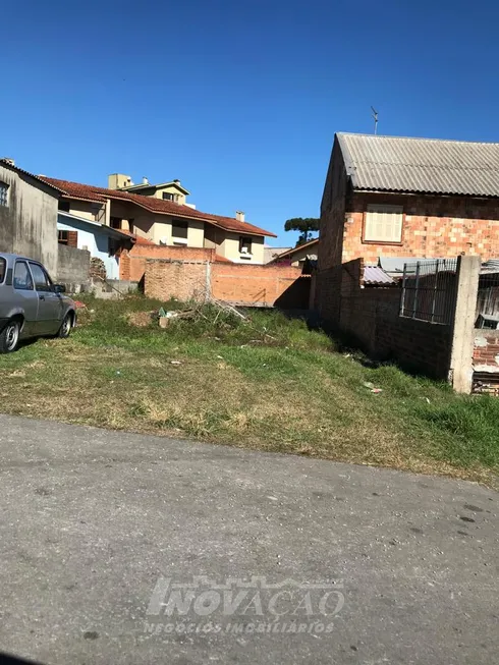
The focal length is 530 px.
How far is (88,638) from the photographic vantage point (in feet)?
7.65

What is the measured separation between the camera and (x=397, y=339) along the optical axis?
37.2 feet

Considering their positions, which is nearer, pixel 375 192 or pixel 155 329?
pixel 155 329

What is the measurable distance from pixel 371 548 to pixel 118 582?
157cm

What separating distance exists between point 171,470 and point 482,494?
104 inches

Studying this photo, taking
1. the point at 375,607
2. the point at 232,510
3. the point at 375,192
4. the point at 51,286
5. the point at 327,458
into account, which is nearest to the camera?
the point at 375,607

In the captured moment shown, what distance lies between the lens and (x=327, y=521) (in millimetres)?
3680

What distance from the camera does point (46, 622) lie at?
2400mm

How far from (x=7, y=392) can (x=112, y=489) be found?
11.0 feet

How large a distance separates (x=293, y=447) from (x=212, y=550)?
2321 millimetres

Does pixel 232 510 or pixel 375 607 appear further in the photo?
pixel 232 510

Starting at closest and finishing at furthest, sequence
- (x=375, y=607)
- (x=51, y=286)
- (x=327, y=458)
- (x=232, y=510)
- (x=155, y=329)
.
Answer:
(x=375, y=607) → (x=232, y=510) → (x=327, y=458) → (x=51, y=286) → (x=155, y=329)

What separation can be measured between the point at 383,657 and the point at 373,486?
2.13 metres

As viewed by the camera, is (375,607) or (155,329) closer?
(375,607)

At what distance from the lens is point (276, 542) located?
331 centimetres

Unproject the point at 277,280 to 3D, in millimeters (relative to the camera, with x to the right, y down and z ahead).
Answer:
(1575, -2921, 29844)

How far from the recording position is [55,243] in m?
23.5

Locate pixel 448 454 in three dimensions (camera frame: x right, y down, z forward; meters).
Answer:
(2.07, 1.27, 5.51)

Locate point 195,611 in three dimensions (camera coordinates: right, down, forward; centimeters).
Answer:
(-27, 136, 258)

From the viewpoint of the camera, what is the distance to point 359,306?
49.4 feet

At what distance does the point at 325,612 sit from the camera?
2.67m

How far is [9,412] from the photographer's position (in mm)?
5723

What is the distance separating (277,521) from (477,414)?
165 inches
